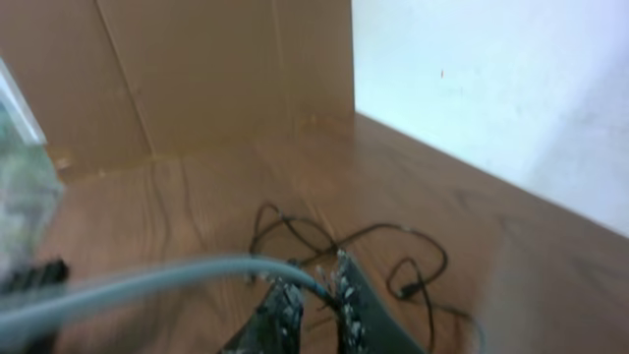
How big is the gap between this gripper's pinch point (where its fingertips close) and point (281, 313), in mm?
31

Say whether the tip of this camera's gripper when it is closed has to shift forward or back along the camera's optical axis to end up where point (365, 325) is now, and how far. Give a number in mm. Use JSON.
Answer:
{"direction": "back", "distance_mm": 37}

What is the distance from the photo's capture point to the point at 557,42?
1.475 ft

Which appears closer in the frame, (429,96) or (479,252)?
(479,252)

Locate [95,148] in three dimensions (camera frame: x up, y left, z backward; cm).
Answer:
(6.4, 51.7, -75.8)

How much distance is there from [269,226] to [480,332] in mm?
330

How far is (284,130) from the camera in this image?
0.92 meters

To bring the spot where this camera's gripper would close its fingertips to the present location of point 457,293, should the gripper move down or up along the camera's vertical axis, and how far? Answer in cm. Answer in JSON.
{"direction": "down", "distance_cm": 10.9}

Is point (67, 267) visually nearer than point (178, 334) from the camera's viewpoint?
No

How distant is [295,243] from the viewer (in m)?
0.49

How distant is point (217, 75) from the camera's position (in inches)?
31.10

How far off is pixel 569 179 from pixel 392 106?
1.409 ft

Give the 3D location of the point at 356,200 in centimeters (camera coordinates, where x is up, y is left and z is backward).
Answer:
(-4.4, -8.1, -58.0)

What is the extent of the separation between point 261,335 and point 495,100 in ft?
2.06

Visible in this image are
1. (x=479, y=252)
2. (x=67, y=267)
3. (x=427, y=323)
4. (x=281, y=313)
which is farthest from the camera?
(x=67, y=267)

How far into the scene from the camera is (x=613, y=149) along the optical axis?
427 millimetres

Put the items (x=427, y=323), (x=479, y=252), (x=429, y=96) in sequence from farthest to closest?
(x=429, y=96) > (x=479, y=252) > (x=427, y=323)

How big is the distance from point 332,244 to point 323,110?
55.5 cm

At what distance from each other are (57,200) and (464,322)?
808 mm

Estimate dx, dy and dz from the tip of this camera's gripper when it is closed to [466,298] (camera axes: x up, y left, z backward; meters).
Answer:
(-0.112, -0.185, -0.284)

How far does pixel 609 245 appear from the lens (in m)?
0.43

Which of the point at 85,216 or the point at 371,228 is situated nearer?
the point at 371,228

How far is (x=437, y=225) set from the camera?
1.636ft

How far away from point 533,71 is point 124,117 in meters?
0.83

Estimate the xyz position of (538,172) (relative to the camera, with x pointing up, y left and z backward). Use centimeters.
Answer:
(0.5, -37.9, -52.8)

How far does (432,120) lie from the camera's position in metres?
0.71

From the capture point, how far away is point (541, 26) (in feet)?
1.52
